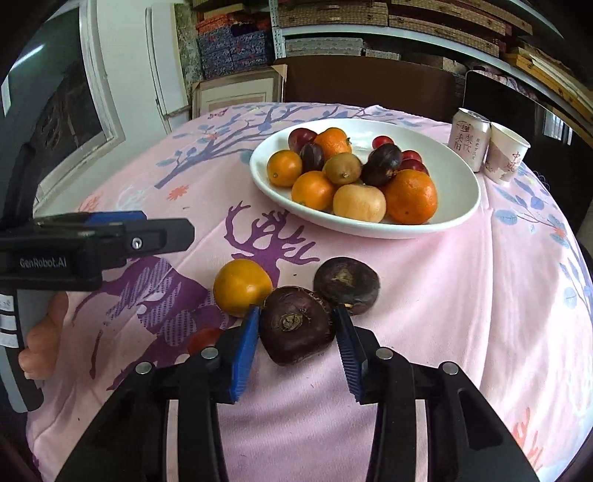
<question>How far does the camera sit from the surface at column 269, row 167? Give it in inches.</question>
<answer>About 8 inches.</answer>
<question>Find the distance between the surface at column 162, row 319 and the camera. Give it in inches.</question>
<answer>About 6 inches.</answer>
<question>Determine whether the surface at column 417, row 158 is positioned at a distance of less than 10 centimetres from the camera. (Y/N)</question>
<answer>N.</answer>
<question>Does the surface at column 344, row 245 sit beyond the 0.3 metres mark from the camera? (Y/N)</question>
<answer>N.</answer>
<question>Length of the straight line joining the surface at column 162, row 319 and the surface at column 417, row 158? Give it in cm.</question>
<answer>About 30 centimetres.</answer>
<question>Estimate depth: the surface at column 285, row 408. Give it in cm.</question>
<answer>About 11 centimetres.</answer>
